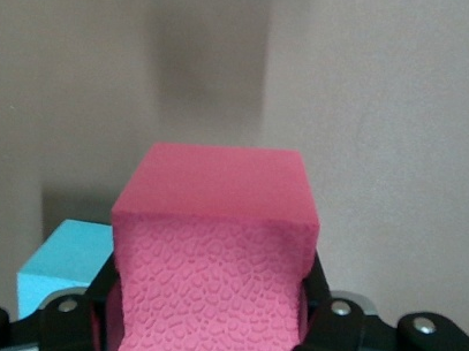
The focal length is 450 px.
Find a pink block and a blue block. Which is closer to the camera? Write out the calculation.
Pink block: at (216, 227), depth ≈ 12.5 cm
Blue block: at (75, 251), depth ≈ 26.6 cm
Comparison: 12.5 < 26.6
Closer: pink block
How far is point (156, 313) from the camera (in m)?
0.131
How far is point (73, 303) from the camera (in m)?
0.115
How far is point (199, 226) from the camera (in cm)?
12.5
